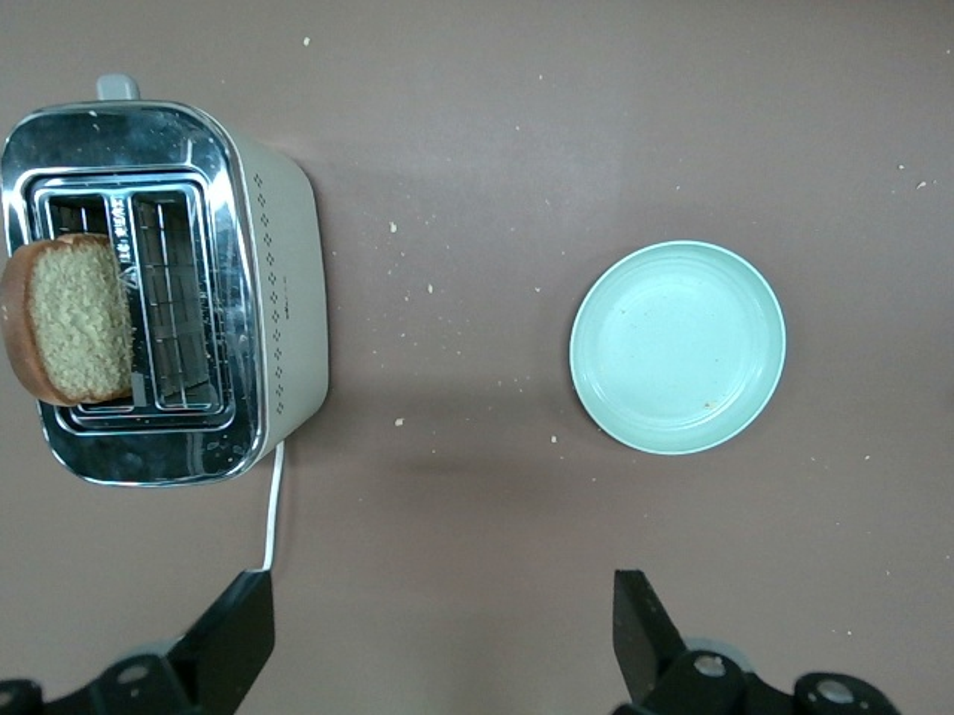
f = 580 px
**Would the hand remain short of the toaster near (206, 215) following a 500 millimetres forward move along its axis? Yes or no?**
no

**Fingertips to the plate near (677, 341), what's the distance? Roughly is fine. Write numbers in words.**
four hundred twenty-nine millimetres

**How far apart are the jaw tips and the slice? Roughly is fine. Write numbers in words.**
three hundred twelve millimetres

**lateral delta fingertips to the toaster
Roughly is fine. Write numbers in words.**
left one hundred sixty millimetres

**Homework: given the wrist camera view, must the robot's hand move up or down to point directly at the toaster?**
up

